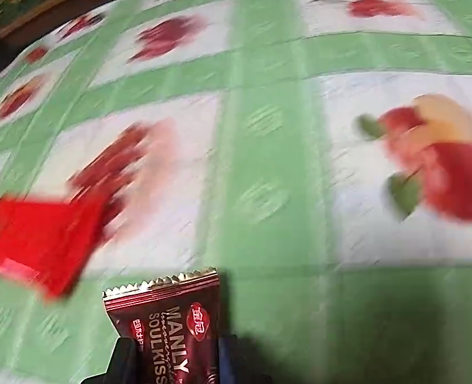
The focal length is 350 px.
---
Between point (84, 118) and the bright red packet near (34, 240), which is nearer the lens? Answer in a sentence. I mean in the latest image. Between point (84, 118) and the bright red packet near (34, 240), the nearer to the camera turns out to be the bright red packet near (34, 240).
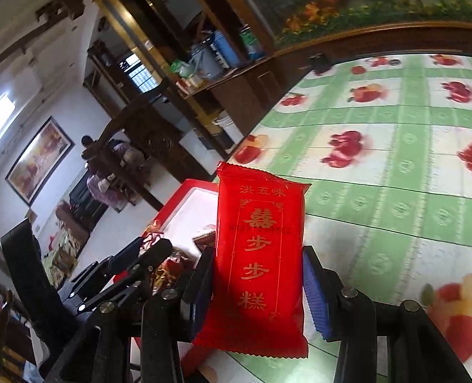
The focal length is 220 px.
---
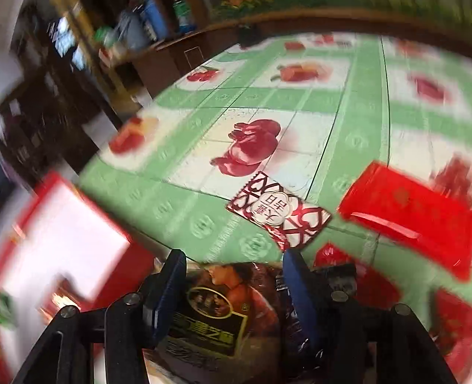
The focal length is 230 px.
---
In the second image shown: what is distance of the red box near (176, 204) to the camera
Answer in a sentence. Relative to the camera, the red box near (176, 204) sits at a depth of 42.8 centimetres.
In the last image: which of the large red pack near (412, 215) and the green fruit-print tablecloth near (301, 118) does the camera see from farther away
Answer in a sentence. Out of the large red pack near (412, 215) and the green fruit-print tablecloth near (301, 118), the one further from the camera is the green fruit-print tablecloth.
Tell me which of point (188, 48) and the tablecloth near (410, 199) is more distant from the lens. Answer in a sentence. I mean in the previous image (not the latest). Seen from the camera, of point (188, 48) and the tablecloth near (410, 199) the further one is point (188, 48).
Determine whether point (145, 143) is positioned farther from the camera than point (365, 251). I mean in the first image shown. Yes
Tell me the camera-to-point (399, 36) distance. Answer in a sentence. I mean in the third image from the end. The z-distance from the camera to point (399, 36) is 23.1 centimetres.
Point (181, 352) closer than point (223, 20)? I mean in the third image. Yes
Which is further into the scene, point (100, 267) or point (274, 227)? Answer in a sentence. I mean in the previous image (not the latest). Measured from the camera, the farther of point (100, 267) and point (274, 227) is point (100, 267).
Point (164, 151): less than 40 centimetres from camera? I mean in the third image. Yes
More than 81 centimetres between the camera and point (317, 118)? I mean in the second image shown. No
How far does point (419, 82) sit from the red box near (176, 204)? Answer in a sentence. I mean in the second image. Between the red box near (176, 204) and point (419, 82), the distance is 56.5 centimetres.
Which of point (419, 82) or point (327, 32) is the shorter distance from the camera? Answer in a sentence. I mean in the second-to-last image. Of point (419, 82) and point (327, 32), the shallower in depth is point (419, 82).
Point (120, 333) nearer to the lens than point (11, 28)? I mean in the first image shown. Yes
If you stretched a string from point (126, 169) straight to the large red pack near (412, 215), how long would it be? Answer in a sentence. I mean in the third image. The straight-line distance between point (126, 169) and the large red pack near (412, 215) is 31.3 centimetres.
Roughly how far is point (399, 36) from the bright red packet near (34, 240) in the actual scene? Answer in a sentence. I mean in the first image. The 3D distance between point (399, 36) and the bright red packet near (34, 240) comes to 28.9 centimetres.
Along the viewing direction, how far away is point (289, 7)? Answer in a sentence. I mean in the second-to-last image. The range from the camera to point (289, 7) is 97.7 centimetres.
